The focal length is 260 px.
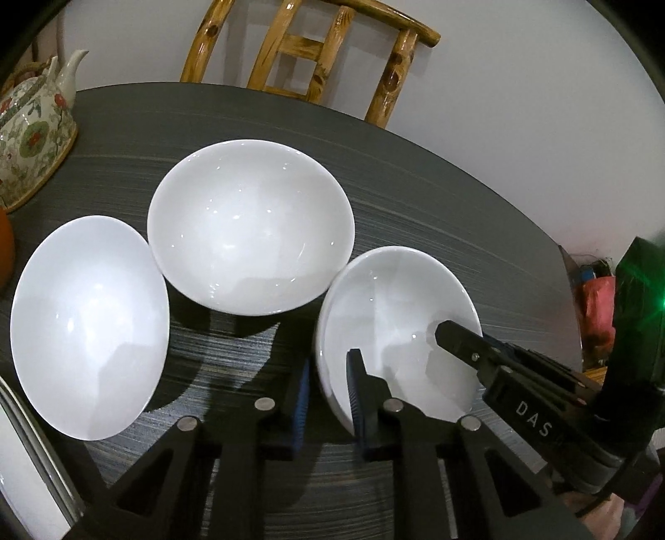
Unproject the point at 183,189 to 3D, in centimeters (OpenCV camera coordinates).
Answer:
(-8.2, -5.5, 12.0)

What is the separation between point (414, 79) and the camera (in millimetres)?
345

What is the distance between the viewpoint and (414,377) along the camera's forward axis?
161mm

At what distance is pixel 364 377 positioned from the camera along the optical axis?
95 mm

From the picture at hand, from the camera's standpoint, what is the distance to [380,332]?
16.8cm

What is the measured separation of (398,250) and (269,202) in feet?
0.281

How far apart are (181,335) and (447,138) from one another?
60.4 centimetres

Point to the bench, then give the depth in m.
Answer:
[416,200], 0.260 m

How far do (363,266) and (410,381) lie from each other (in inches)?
3.49

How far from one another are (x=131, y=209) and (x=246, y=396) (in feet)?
0.530

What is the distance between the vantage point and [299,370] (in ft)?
0.327

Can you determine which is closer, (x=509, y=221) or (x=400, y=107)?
(x=509, y=221)

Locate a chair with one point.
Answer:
(308,54)

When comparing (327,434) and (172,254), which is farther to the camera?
(327,434)

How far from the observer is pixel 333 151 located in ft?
0.784

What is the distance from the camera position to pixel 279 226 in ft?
0.519

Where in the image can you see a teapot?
[33,125]

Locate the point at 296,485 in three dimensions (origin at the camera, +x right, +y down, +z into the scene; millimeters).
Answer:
(-21, 129, 128)

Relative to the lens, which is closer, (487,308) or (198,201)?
(198,201)

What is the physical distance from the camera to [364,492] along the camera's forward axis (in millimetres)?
139
